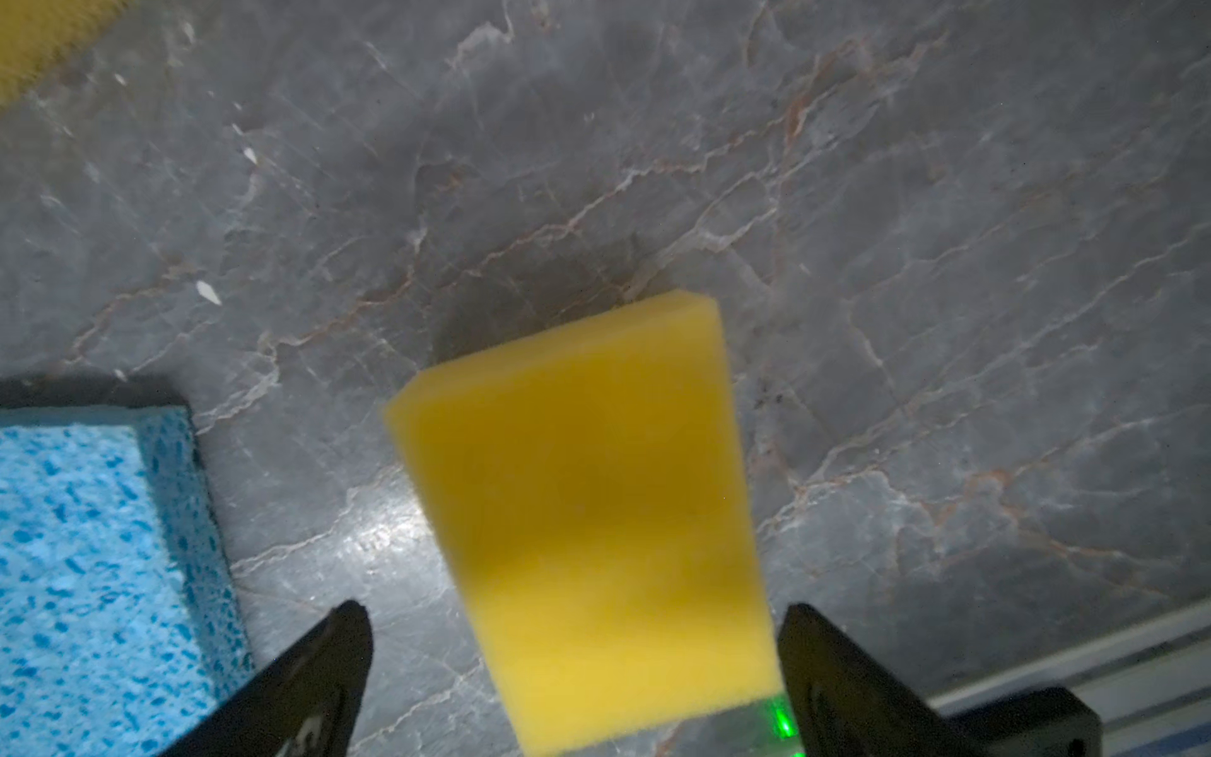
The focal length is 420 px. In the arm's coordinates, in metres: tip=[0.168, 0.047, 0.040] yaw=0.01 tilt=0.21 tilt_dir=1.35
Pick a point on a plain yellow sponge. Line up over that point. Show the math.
Plain yellow sponge: pixel (590, 491)
Spot straight below the gripper: (585, 614)
Gap right in the picture ≈ 0.000 m
Gap up in the picture ≈ 0.030 m
Picture right, in the arm's axes = (cos(yaw), sin(yaw)) = (cos(0.01), sin(0.01)) = (1.000, 0.010)
Picture up, in the arm's axes = (-sin(yaw), cos(yaw)) = (-0.010, 1.000)
Move = gap right × picture right + gap up × picture up = 0.000 × (1.000, 0.010) + 0.030 × (-0.010, 1.000) = (0.000, 0.030) m
Goal = tip + move = (0.168, 0.047) + (0.000, 0.030) = (0.168, 0.077) m
Distance to move = √(0.000² + 0.030²) = 0.030 m
Lined up before moving (within 0.02 m)? 0.030 ≥ 0.02, so no
